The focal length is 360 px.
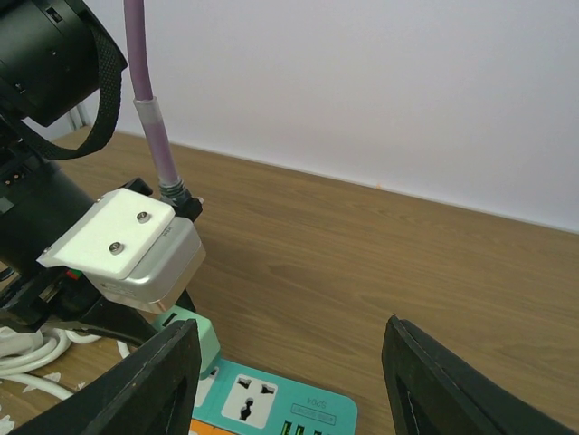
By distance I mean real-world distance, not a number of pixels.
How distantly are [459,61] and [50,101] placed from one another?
448mm

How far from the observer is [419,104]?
49.1cm

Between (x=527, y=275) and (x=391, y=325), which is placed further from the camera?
(x=527, y=275)

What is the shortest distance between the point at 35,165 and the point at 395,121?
0.454 m

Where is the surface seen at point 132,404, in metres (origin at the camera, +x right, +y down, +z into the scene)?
(-0.026, 0.031, 0.058)

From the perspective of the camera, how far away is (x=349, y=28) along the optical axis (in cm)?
46.9

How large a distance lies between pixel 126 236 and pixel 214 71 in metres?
0.494

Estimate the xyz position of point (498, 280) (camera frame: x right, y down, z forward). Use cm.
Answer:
(23.9, 7.1, 40.4)

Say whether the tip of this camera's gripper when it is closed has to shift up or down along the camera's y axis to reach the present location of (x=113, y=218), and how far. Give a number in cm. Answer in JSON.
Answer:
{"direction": "up", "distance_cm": 3.3}

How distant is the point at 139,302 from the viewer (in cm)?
16.0

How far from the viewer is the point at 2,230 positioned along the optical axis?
174 millimetres

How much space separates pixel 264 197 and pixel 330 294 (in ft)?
0.675

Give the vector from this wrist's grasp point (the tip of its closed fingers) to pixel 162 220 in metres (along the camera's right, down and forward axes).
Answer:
(-0.060, -0.032, 0.068)

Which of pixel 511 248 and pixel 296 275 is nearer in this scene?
pixel 296 275

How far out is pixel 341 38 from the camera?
480 millimetres

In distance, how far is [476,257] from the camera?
1.426 ft

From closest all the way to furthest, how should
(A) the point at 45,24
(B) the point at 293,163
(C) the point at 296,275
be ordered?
(A) the point at 45,24, (C) the point at 296,275, (B) the point at 293,163

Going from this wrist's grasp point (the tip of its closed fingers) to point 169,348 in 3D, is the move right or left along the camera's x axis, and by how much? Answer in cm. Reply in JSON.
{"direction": "left", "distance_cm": 2.6}

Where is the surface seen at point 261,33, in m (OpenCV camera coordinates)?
(-0.043, -0.271, 0.517)

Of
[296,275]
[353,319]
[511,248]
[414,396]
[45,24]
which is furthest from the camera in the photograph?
[511,248]

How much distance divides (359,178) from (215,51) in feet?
1.014

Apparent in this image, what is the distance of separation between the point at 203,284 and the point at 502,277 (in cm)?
34.4

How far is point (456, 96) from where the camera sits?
467 millimetres

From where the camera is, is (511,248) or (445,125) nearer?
(511,248)

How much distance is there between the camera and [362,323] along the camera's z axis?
35.5cm

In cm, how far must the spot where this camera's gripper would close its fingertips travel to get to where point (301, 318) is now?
27.2

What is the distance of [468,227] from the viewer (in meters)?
0.485
